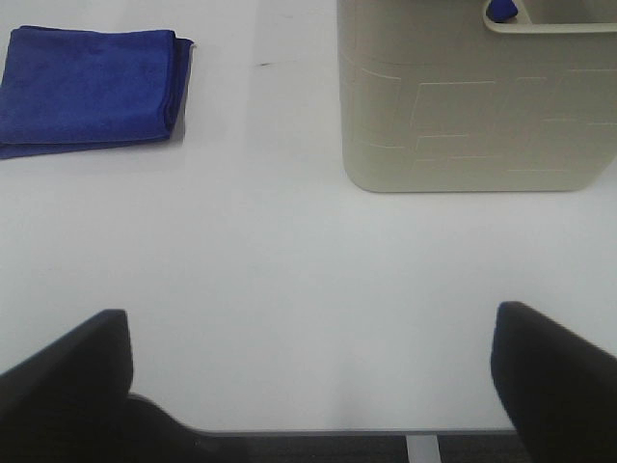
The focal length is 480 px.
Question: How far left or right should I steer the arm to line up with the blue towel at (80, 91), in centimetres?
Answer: Left by 19.8 cm

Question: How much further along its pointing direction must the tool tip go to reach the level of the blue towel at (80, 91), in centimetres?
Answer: Approx. 35.3 cm

